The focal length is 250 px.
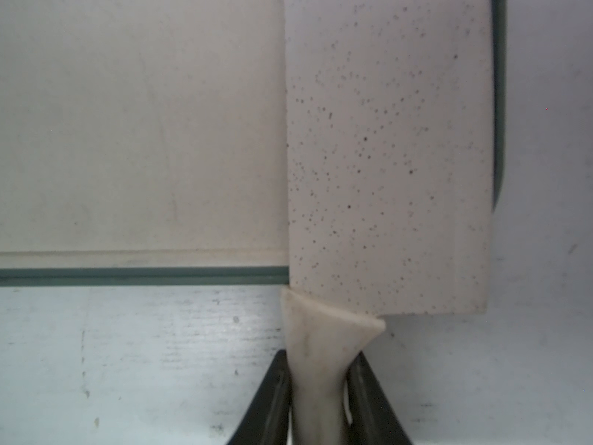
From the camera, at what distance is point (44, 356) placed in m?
0.11

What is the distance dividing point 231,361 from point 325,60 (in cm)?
11.2

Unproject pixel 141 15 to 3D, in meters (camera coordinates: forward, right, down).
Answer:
(0.092, -0.054, -0.068)

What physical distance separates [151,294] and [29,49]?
9.5cm

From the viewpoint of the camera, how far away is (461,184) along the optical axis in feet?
0.27

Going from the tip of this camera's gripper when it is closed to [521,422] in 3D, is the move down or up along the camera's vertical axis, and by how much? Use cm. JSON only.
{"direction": "down", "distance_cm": 2.1}

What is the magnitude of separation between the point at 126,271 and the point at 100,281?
1.1cm

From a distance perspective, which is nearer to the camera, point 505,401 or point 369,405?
point 369,405

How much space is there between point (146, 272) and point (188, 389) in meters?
0.05

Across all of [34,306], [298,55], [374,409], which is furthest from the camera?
[34,306]

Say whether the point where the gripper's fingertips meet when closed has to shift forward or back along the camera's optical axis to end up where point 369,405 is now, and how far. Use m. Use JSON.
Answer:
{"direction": "back", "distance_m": 0.029}

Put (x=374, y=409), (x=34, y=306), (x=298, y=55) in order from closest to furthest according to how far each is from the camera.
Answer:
1. (x=374, y=409)
2. (x=298, y=55)
3. (x=34, y=306)

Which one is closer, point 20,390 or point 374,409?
point 374,409

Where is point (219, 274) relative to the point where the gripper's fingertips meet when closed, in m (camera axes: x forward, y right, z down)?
(0.002, -0.036, -0.032)

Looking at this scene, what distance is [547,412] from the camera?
0.09 metres

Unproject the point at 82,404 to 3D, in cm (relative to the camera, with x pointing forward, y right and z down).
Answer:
(11.2, -9.1, 7.2)

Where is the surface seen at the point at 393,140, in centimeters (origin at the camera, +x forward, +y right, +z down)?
(8.4, 3.4, -2.6)

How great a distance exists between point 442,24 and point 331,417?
0.13m

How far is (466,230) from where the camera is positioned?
0.267 ft

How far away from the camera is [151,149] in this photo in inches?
3.75

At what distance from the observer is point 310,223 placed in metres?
0.09

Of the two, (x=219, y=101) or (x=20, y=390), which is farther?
(x=20, y=390)

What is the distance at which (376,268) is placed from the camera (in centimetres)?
8.4

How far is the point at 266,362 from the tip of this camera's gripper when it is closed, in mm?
20

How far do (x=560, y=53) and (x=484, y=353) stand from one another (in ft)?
0.34

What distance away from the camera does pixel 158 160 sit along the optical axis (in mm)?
95

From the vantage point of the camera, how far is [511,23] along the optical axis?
8.0 centimetres
